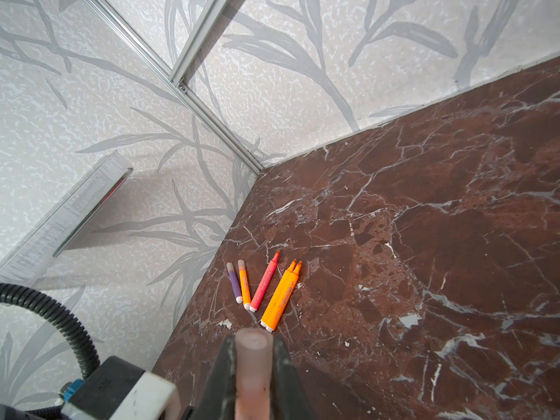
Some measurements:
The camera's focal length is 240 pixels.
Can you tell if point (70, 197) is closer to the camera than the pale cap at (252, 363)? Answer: nope
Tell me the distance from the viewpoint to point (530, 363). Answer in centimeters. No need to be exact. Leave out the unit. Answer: 22
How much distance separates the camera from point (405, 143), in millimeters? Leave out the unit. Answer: 453
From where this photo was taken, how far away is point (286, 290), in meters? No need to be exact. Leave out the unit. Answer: 0.41
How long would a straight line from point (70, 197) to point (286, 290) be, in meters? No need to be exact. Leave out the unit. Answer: 0.48
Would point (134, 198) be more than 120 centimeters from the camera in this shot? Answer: nope
